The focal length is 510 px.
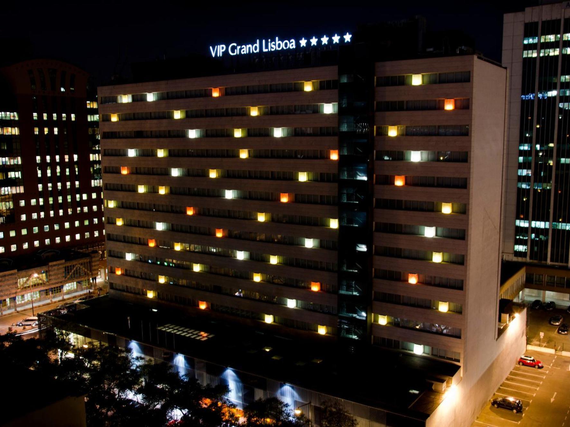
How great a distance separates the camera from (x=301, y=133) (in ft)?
247

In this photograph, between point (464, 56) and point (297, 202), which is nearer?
point (464, 56)

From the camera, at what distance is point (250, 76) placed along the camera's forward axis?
79.0 m

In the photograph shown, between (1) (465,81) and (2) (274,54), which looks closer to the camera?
(1) (465,81)

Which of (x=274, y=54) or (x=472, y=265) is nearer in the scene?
(x=472, y=265)

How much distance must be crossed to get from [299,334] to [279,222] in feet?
56.9

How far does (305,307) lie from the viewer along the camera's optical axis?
77698 mm

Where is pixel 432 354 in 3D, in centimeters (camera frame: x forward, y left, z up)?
(6771, -1976, -1884)

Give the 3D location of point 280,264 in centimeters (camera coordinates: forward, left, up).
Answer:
(7922, 73, -792)

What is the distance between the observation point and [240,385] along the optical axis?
6683 cm

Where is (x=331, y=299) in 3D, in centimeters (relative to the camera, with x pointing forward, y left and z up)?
(7443, -682, -1264)

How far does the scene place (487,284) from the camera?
71.7 m

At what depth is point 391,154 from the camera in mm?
68261

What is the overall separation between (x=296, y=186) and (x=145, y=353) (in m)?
34.0

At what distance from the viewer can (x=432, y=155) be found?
2580 inches

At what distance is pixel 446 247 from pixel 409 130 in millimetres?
16050

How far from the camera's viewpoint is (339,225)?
71.3 metres

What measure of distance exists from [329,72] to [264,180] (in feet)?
62.2

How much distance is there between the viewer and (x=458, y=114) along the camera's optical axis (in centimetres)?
6310

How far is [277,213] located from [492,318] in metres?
35.4

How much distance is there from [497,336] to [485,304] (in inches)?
387
